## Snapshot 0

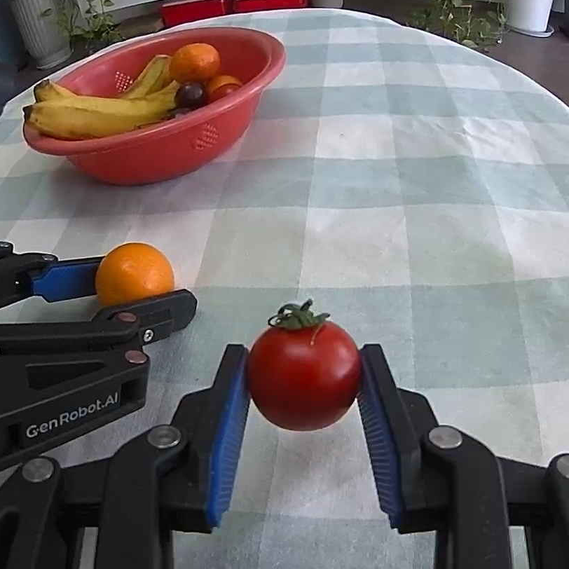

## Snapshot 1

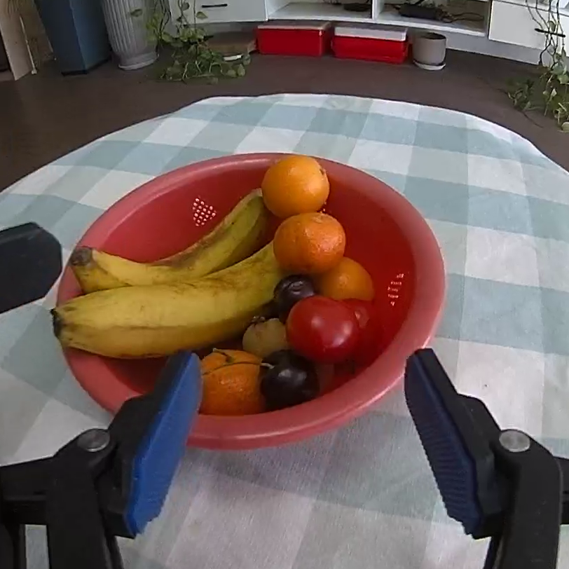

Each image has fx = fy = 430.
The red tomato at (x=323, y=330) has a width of 3.1 centimeters.
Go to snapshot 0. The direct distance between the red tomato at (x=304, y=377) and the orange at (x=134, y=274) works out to 10.3 centimeters.
